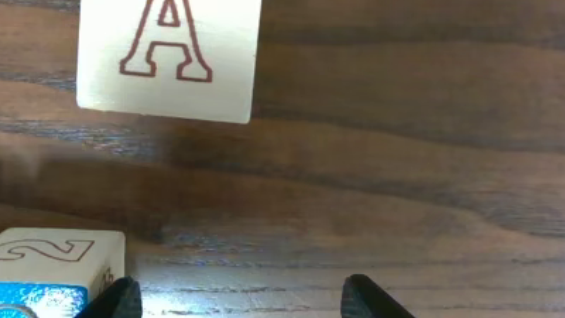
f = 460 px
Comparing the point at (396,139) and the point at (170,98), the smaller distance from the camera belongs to the point at (170,98).
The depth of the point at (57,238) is ten centimetres.
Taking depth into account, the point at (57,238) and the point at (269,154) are five centimetres apart.
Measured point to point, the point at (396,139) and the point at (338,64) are two centimetres apart.
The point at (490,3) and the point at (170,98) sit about eight centimetres from each other.
